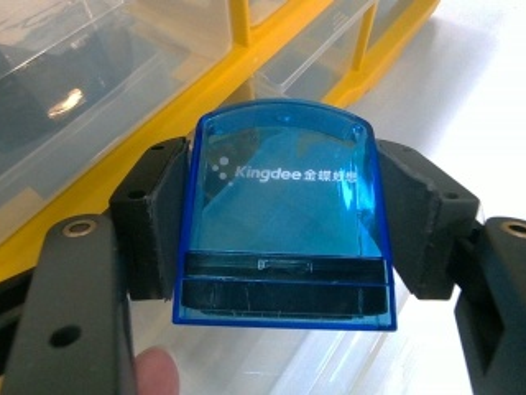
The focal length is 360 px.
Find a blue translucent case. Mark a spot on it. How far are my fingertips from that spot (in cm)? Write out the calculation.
Where the fingertips would meet: pixel (270, 182), depth ≈ 10.8 cm
Blue translucent case: pixel (286, 267), depth ≈ 7.7 cm
Ahead = object depth - fingertip depth = 7.7 - 10.8 = -3.1 cm
Right of the fingertips ≈ 0.2 cm
Down from the fingertips ≈ 2.0 cm
Distance = sqrt(ahead^2 + right^2 + down^2) = sqrt((-3.1)^2 + 0.2^2 + 2.0^2) = 3.7 cm
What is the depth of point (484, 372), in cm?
6.2
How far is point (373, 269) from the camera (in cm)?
7.8
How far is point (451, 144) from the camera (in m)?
0.258
